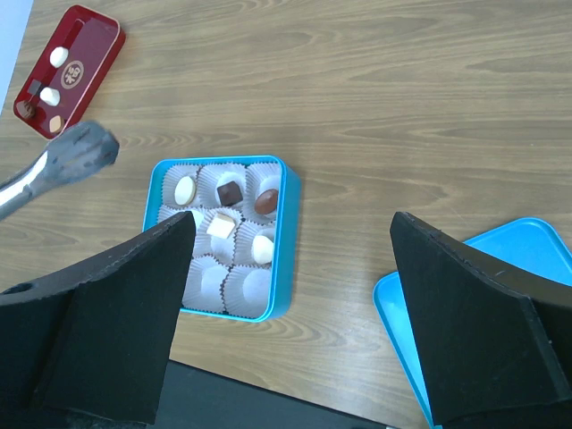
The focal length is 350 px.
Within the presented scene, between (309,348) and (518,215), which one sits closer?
(518,215)

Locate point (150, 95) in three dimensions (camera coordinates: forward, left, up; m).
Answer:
(0.557, 0.224, 0.196)

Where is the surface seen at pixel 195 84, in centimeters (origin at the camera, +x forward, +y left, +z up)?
(52.8, 14.4, 20.1)

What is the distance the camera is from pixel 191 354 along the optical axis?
1.460ft

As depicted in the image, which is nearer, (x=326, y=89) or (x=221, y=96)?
(x=326, y=89)

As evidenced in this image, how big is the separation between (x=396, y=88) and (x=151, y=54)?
0.406 meters

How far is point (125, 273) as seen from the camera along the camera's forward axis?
93 mm

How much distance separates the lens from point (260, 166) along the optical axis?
16.86 inches

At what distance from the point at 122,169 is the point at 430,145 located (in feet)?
1.470

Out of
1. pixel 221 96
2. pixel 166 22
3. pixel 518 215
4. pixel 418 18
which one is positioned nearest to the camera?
pixel 518 215

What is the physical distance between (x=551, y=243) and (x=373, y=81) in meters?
0.262

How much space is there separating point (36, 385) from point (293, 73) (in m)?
0.468

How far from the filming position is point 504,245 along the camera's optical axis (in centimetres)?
34.5

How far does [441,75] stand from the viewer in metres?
0.402

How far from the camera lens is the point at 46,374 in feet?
0.220

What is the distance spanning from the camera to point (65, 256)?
554 mm

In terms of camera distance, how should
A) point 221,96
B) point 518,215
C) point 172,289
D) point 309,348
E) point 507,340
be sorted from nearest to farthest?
1. point 507,340
2. point 172,289
3. point 518,215
4. point 309,348
5. point 221,96

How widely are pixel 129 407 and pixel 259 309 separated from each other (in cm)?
32.0

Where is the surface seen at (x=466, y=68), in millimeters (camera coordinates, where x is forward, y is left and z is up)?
(394, -200, 169)

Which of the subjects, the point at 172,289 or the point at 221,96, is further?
the point at 221,96

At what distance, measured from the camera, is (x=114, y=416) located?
0.302ft

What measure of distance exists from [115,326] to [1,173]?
75.9 cm

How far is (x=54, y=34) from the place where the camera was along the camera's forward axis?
64.5 cm
